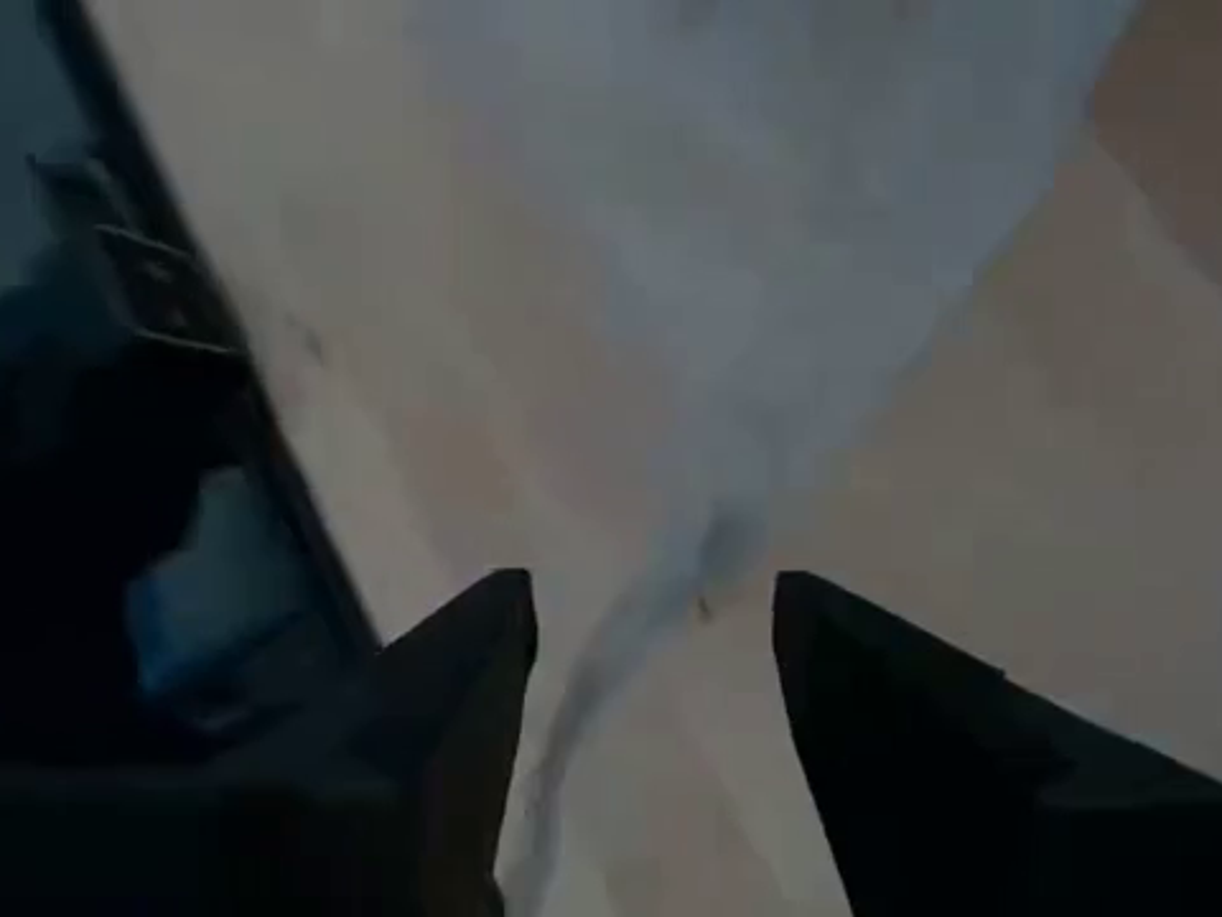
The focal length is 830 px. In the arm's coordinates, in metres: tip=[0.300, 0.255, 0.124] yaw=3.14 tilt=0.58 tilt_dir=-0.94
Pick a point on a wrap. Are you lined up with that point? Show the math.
Wrap: pixel (772, 332)
Going straight down, the gripper lands at: (771, 573)
Error right in the image: about 0.002 m
Error up in the image: about 0.066 m
Image right, in the arm's axes = (cos(yaw), sin(yaw)) = (cos(3.14), sin(3.14)) = (-1.000, 0.002)
Image up, in the arm's axes = (-sin(yaw), cos(yaw)) = (-0.002, -1.000)
Move = error right * image right + error up * image up = 0.002 * (-1.000, 0.002) + 0.066 * (-0.002, -1.000) = (-0.002, -0.066) m
Goal = tip + move = (0.300, 0.255) + (-0.002, -0.066) = (0.298, 0.189) m
Distance to move = sqrt((-0.002)^2 + (-0.066)^2) = 0.066 m
Lined up (within 0.02 m)? 0.066 >= 0.02, so no
